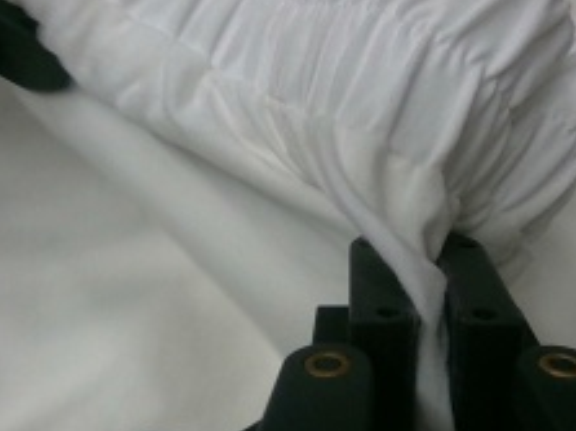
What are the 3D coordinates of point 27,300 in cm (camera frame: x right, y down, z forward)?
(-11.3, 3.8, 25.8)

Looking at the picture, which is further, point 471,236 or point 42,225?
point 42,225

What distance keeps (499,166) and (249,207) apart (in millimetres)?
60

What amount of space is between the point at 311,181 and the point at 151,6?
6.1 centimetres

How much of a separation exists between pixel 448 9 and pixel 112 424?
0.620 ft

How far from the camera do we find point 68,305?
0.827 feet

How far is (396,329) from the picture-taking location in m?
0.074

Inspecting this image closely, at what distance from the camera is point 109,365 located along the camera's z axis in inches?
9.06

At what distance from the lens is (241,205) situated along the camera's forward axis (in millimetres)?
139

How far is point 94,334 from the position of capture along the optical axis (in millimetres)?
241

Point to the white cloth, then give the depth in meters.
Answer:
(432,331), 0.080 meters

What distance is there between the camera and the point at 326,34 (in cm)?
10.1

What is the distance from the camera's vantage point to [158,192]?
0.154m

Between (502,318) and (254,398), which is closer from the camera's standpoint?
(502,318)

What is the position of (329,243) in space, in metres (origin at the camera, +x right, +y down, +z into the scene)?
(0.009, 0.006, 0.124)

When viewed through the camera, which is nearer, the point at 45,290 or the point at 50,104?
the point at 50,104

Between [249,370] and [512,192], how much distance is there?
0.475 ft

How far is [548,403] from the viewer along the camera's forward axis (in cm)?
5.8
